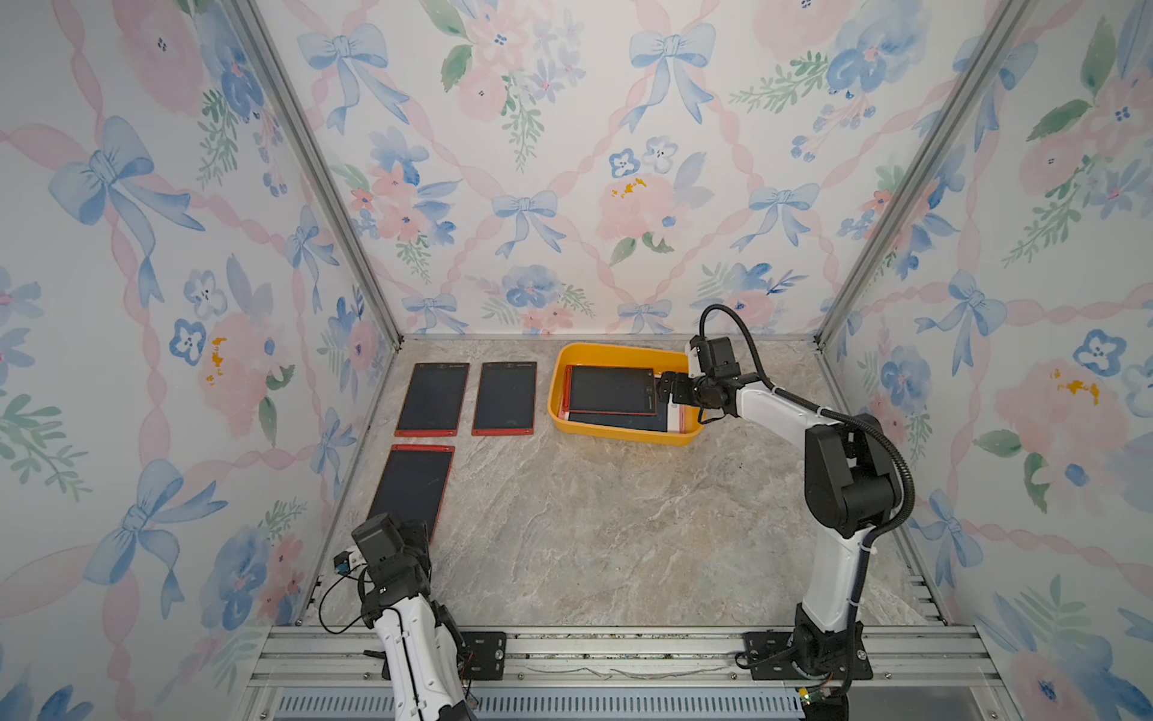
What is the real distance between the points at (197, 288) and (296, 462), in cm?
35.8
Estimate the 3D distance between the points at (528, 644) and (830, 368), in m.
1.021
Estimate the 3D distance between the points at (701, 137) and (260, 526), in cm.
105.5
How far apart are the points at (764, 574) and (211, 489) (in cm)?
92.2
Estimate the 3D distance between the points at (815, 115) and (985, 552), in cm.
83.7
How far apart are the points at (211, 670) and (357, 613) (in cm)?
20.2
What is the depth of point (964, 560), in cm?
80.8
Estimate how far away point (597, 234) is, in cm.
102.6
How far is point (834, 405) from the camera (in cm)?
110.9
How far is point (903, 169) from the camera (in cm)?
91.4
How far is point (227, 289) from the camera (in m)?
0.668
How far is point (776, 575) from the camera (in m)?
0.845
